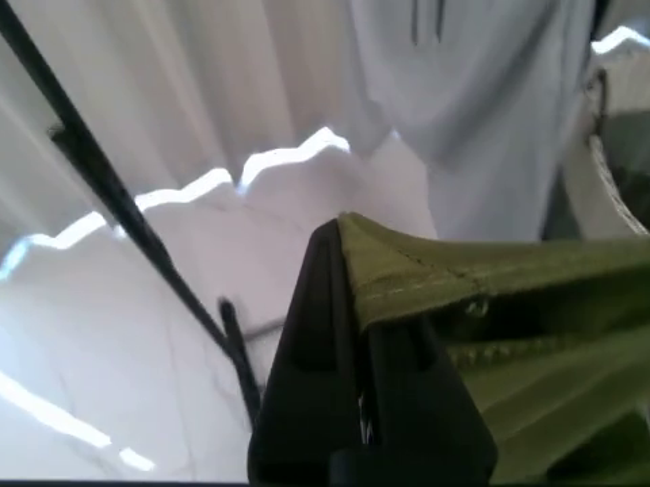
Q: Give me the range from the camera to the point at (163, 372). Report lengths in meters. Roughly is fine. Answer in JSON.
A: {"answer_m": 1.1}
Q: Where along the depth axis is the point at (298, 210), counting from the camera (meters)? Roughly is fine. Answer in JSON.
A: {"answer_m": 1.4}
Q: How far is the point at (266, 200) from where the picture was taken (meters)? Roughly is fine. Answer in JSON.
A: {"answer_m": 1.4}
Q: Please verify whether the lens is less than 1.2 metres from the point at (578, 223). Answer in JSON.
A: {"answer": true}
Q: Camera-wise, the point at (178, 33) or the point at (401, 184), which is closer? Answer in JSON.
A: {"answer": "point at (178, 33)"}
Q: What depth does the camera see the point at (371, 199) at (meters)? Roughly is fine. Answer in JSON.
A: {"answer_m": 1.3}
